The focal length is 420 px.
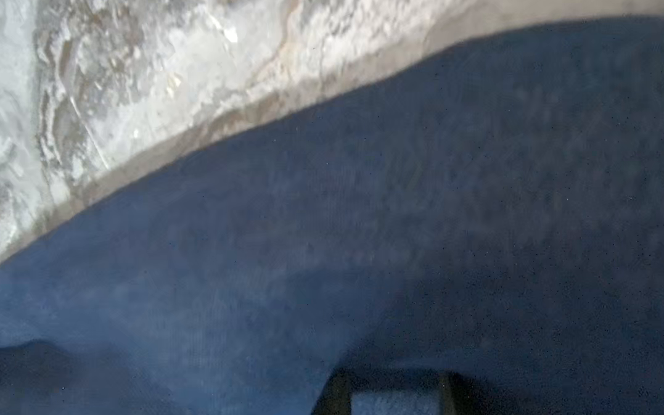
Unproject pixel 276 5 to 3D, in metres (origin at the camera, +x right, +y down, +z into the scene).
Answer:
(-0.013, -0.045, 0.098)

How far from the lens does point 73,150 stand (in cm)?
15.9

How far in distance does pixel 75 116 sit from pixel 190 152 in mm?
55

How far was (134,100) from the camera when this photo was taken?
0.442ft

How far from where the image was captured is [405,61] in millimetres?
84

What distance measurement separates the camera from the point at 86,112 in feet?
0.49

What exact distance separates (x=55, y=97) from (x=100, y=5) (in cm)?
4.1

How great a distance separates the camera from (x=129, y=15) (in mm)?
126

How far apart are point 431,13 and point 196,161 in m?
0.07

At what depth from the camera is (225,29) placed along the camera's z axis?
108mm

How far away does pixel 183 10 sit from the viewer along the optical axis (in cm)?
11.4

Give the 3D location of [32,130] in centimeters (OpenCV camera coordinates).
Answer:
(-10.9, -2.8, 17.1)

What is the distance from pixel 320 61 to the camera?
0.10 m

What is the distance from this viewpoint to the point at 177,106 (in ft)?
0.41

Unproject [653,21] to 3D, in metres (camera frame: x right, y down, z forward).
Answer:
(0.052, -0.028, 0.057)
